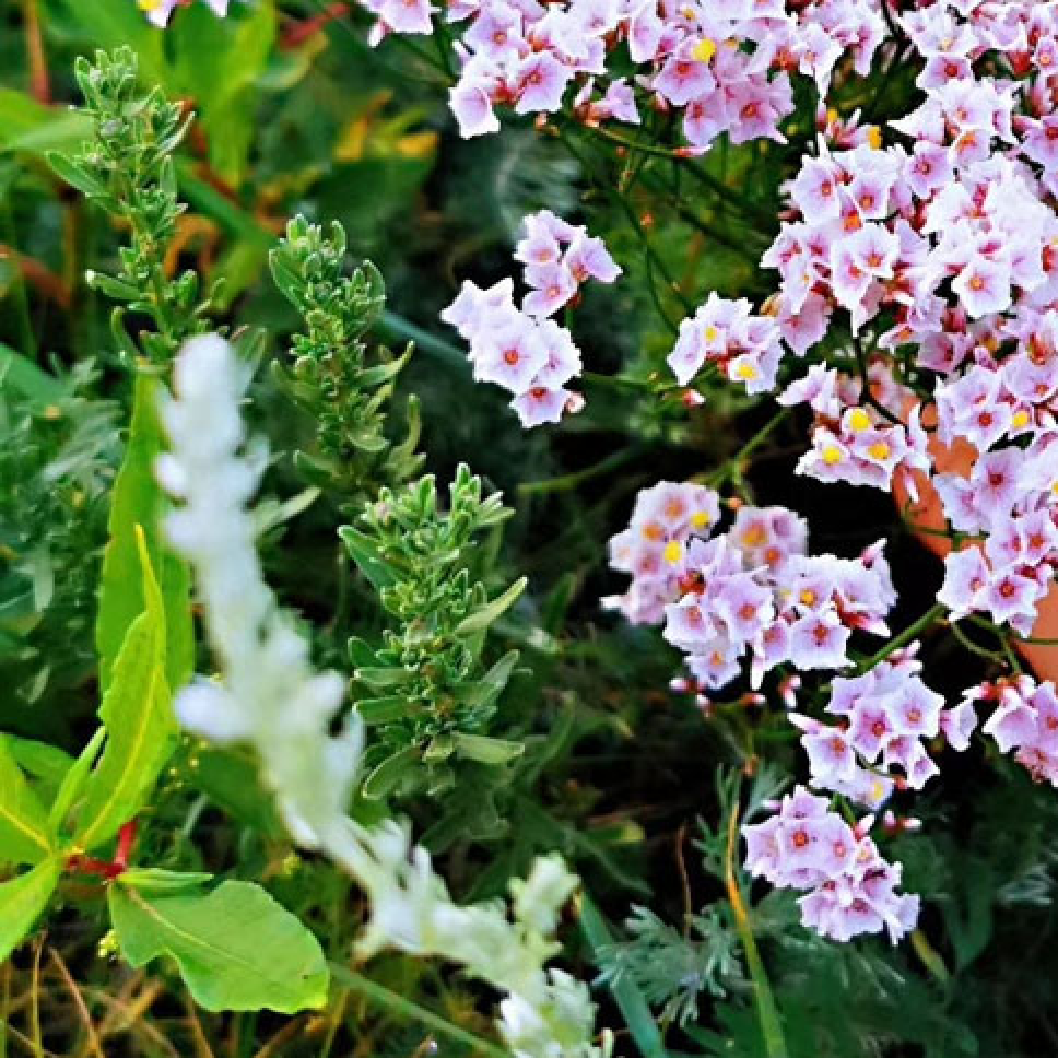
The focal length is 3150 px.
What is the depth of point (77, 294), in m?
0.716
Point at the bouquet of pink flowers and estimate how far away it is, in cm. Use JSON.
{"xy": [895, 31], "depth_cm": 59.6}
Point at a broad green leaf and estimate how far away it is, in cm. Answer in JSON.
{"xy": [127, 558], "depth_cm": 56.2}
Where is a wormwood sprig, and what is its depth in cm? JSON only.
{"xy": [431, 632], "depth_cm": 54.6}
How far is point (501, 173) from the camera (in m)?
0.707
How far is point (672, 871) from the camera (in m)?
0.665
